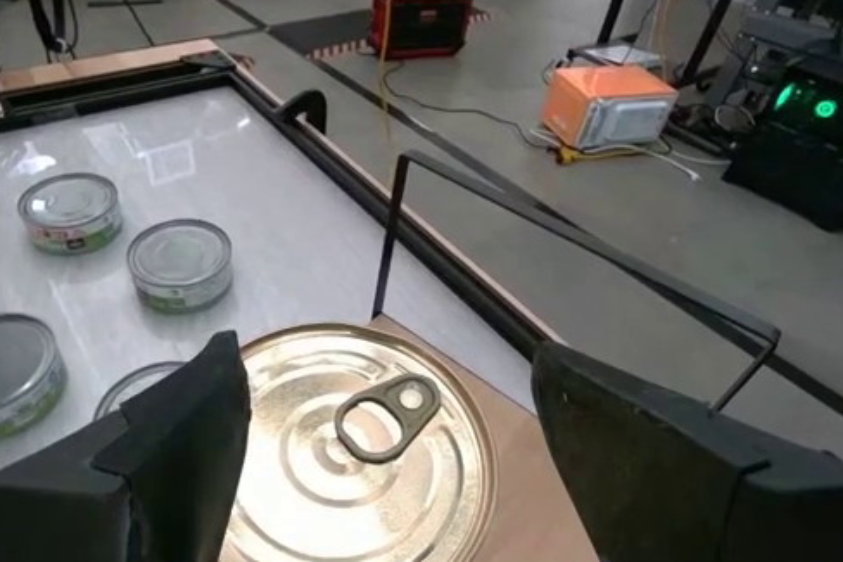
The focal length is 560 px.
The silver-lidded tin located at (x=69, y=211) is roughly 8 centimeters across.
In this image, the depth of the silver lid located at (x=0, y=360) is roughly 37 centimeters.
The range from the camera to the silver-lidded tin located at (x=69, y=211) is 50 centimeters.
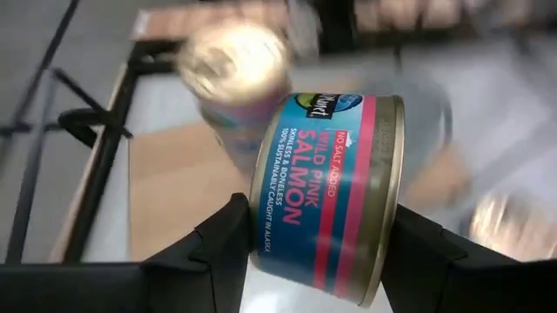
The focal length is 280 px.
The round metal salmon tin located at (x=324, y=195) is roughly 4 centimeters across.
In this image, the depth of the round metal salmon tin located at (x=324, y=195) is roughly 8 centimeters.
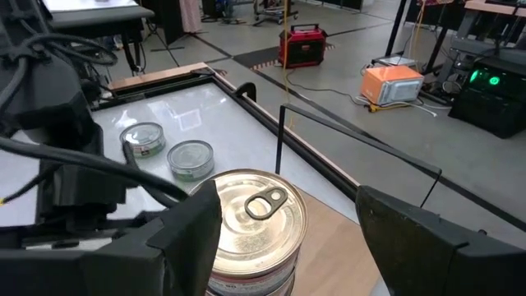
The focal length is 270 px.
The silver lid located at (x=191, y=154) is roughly 8 centimeters across.
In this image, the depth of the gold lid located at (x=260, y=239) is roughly 16 centimeters.
